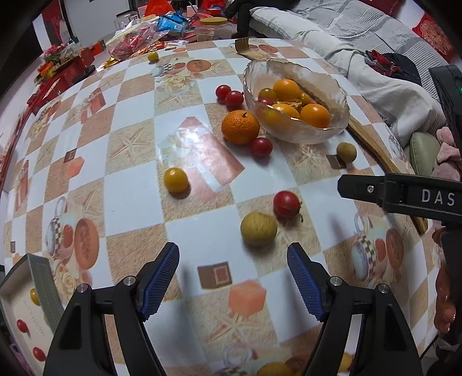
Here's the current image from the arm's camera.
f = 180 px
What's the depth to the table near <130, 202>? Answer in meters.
0.149 meters.
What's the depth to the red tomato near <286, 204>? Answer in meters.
0.139 meters.
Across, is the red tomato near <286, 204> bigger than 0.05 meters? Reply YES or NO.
NO.
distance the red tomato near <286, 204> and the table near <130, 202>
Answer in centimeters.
14.1 centimeters.
